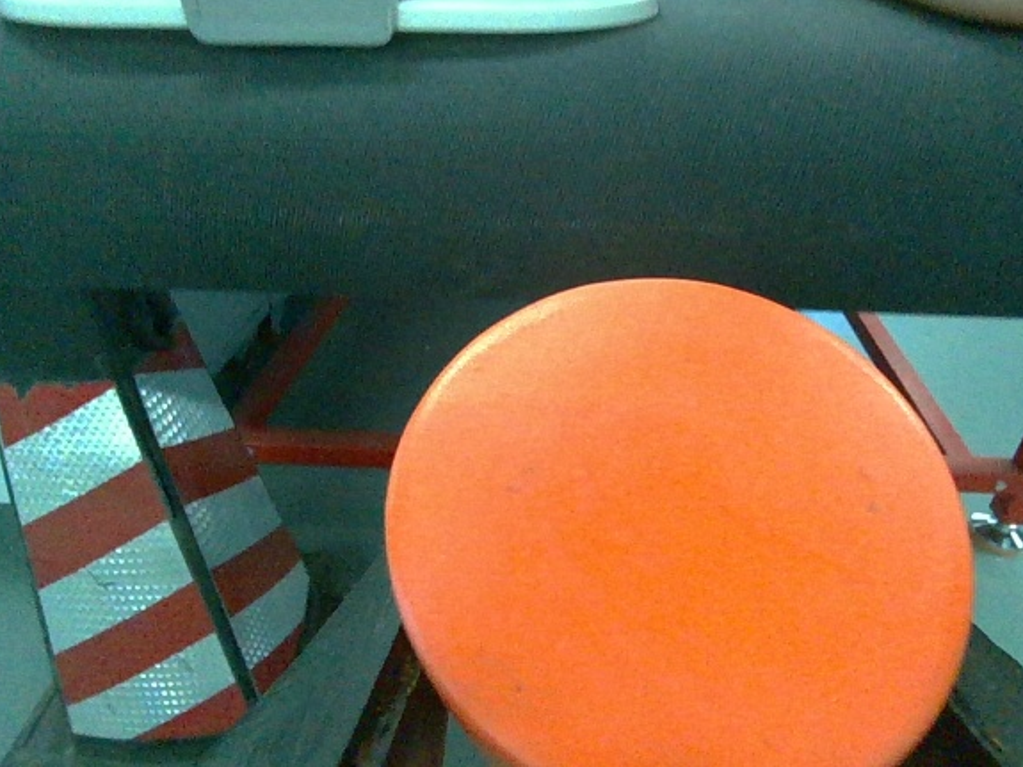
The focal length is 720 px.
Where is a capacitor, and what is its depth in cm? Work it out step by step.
Position in the image: (682, 527)
Edge pixels: (385, 522), (965, 522)
Apparent size = 965 − 385 = 580 px
True size ≈ 5.2 cm
Distance = focal length × true size / apparent size = 720 × 5.2 / 580 = 6.5 cm
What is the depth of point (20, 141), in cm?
19.3
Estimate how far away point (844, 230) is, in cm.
19.9
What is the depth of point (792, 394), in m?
0.065
